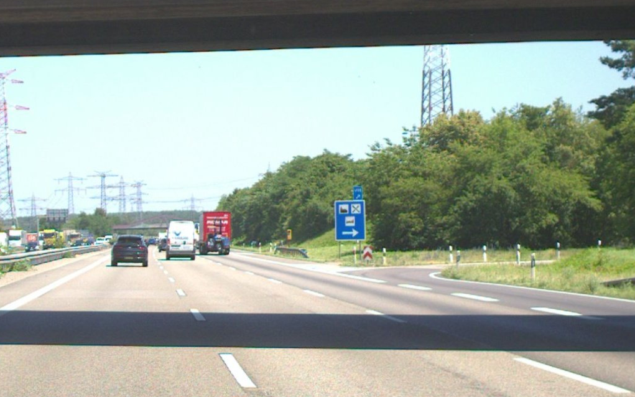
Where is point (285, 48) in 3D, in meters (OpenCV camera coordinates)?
(-0.59, -2.71, 38.89)

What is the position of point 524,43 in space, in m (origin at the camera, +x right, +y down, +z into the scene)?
(3.77, -2.80, 39.19)

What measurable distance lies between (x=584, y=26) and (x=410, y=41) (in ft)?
9.97

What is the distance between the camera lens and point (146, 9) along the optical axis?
1200 inches

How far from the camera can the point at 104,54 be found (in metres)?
39.4

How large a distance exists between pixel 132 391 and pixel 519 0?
1154 cm

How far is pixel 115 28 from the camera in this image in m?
37.9

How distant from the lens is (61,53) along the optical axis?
3893 centimetres

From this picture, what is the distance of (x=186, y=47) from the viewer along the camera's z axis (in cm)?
3830

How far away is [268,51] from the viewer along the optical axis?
3954 centimetres

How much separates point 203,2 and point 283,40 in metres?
7.59

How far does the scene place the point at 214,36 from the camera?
37855 millimetres

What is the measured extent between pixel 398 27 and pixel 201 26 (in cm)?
348

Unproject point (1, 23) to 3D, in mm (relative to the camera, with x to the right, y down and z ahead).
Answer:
(-4775, -2637, 32110)

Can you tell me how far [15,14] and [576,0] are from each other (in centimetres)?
810

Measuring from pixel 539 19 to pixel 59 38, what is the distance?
27.9 feet

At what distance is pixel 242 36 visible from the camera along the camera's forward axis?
3785 cm

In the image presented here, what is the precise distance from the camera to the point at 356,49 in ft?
129
